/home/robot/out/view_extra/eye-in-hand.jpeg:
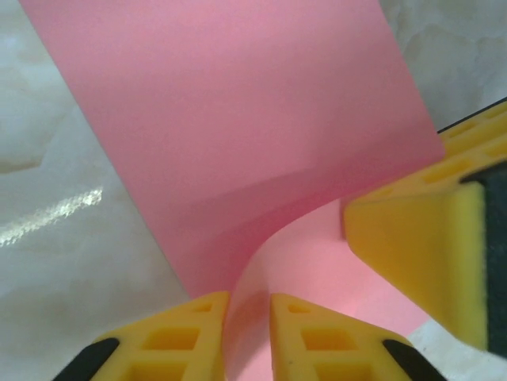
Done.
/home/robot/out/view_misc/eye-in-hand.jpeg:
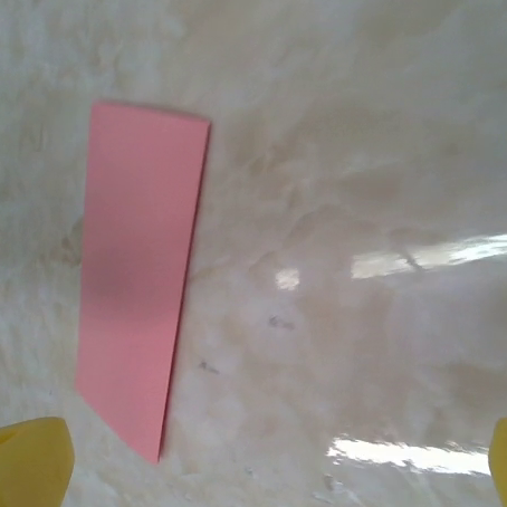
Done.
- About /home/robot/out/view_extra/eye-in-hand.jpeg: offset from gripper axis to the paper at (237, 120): Left by 0 centimeters, up by 5 centimeters
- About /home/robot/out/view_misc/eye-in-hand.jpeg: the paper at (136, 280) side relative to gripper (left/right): Left
